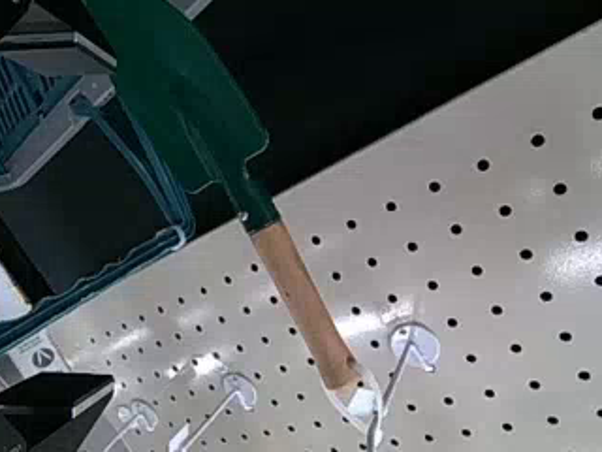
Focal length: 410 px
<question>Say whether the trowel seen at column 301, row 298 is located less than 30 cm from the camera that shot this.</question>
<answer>Yes</answer>
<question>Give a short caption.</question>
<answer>Tool hanging on a pegboard display</answer>
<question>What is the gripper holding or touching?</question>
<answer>Nothing that can be clearly seen</answer>
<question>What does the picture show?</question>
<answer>A green garden trowel with a wooden handle hangs from a hook on a white pegboard, seen at a tilt, with other hooks and a blue-green item nearby.</answer>
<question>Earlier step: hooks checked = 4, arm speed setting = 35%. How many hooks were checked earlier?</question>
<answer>4 hooks</answer>
